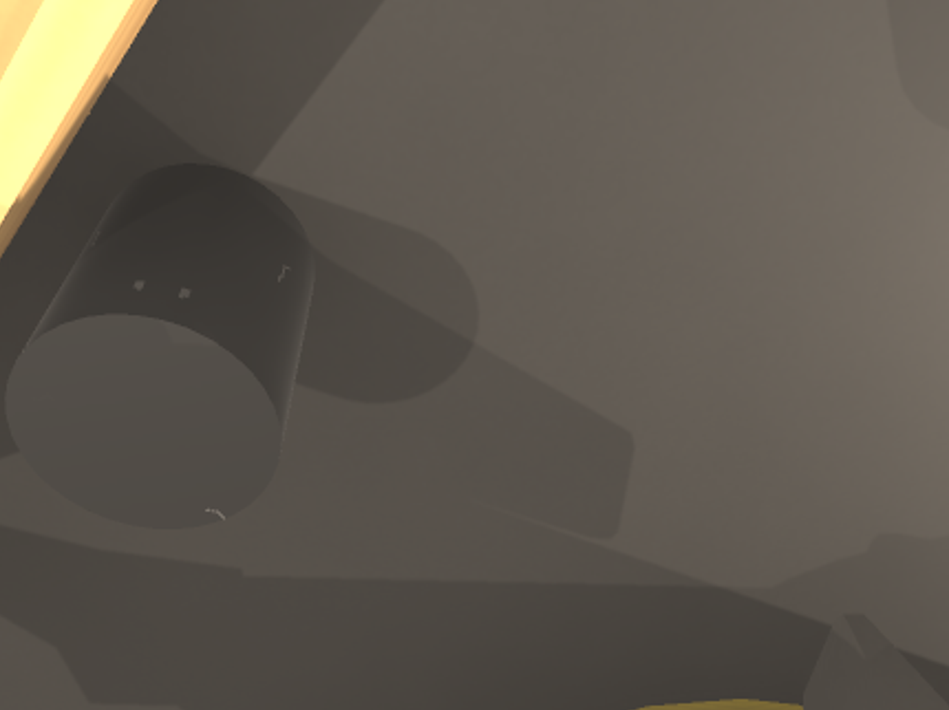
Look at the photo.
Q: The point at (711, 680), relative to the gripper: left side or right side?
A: To center on the point at (711, 680), the arm must translate right.
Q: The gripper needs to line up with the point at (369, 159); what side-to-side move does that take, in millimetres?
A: Compared with the fingertips, the point at (369, 159) sits off to the side by 7 millimeters right.
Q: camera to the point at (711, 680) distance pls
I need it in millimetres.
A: The point at (711, 680) appears at a camera distance of 129 millimeters.
